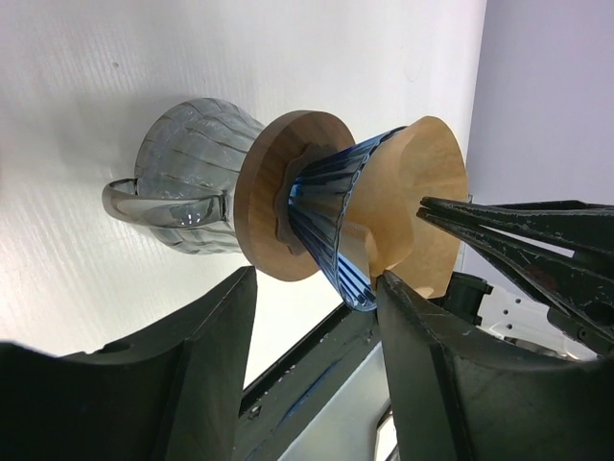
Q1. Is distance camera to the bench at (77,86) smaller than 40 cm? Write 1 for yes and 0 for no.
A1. 1

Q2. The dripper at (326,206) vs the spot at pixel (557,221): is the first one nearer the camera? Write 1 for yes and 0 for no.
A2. 0

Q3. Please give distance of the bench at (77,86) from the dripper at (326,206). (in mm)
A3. 155 mm.

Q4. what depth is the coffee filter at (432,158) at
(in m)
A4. 0.18 m.

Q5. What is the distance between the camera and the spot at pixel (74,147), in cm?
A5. 21 cm.

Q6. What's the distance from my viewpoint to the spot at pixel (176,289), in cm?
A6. 29 cm.

